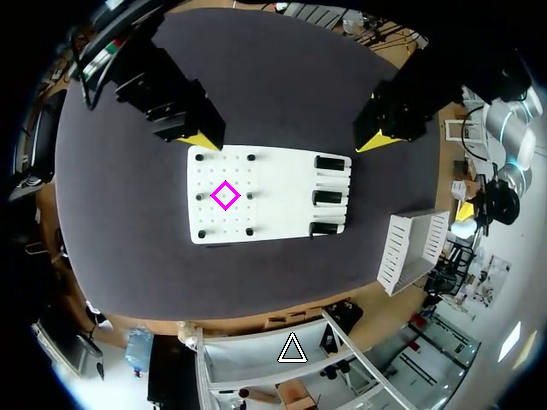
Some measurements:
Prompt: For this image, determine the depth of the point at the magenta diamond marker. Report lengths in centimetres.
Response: Looks like 27.5 cm.

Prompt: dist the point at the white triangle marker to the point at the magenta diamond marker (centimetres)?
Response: It's about 167.6 cm.

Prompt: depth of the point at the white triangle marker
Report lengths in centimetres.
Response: That's 132.7 cm.

